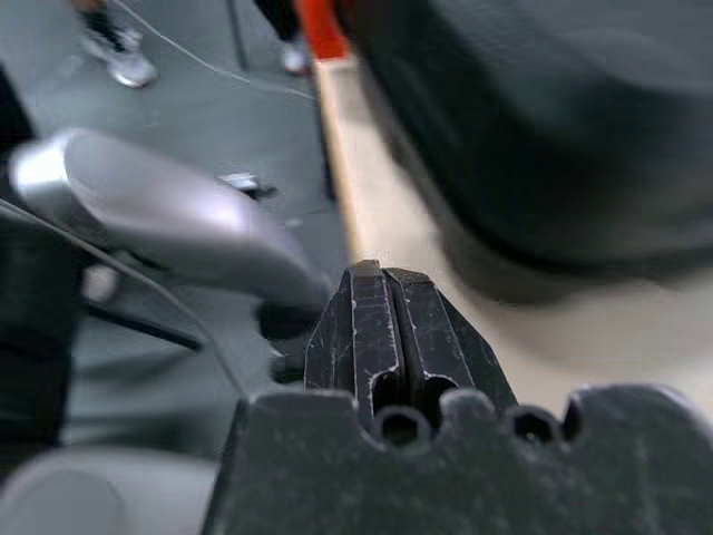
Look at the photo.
(1) Find which of pixel (343, 362) and pixel (672, 509) lies farther from the camera. Tell me briefly.
Solution: Pixel (343, 362) is deeper.
(2) How far is pixel (149, 194) from where the picture was taken? [inches] Tell me briefly.
Solution: It's 13 inches away.
(3) Say whether pixel (440, 383) is located less than 4.7 inches from the camera that shot this.
Solution: yes
(4) Which one is less deep in the scene, pixel (315, 372) or pixel (326, 513)? Tell me briefly.
Solution: Pixel (326, 513) sits closer.
(5) If I'm looking through this camera, how far away is pixel (225, 237)? [inches] Tell me briefly.
Solution: Roughly 15 inches.
(6) How far is pixel (149, 194) to pixel (672, 509)? [inches] Tell me briefly.
Solution: It's about 14 inches.
